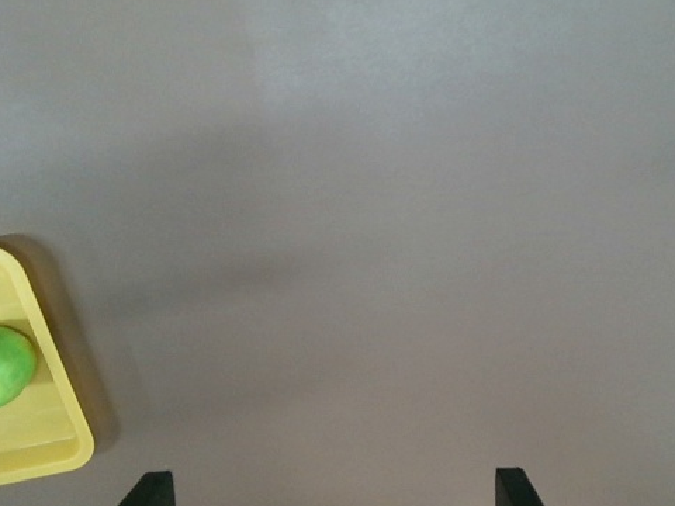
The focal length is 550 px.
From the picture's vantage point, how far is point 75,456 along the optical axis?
59.7 cm

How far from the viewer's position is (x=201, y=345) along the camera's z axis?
59.8 cm

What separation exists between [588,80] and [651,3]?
0.089 meters

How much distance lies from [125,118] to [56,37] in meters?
0.085

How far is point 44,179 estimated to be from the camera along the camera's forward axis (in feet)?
1.764

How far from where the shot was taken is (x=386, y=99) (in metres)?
0.532

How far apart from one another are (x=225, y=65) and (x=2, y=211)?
25.9 cm

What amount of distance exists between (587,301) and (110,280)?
523 millimetres

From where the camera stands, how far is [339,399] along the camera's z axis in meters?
0.629

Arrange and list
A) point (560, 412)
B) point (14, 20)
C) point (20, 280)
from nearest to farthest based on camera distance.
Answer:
point (14, 20), point (20, 280), point (560, 412)

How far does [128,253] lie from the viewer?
1.849ft

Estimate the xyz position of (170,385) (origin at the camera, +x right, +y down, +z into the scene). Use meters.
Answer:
(-0.185, 0.149, 0.611)

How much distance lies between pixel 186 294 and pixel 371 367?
0.220 metres

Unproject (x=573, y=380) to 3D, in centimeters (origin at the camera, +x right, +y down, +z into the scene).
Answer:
(28.8, 15.6, 64.0)

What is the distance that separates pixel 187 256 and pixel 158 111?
143 millimetres

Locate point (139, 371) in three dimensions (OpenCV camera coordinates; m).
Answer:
(-0.216, 0.131, 0.604)

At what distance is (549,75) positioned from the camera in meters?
0.533

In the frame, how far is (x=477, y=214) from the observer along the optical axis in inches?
22.49

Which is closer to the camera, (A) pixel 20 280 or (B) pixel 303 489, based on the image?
(A) pixel 20 280

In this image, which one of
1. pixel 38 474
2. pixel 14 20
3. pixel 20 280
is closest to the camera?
pixel 14 20

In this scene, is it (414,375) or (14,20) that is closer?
(14,20)

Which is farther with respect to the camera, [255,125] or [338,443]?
[338,443]

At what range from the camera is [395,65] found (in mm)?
523
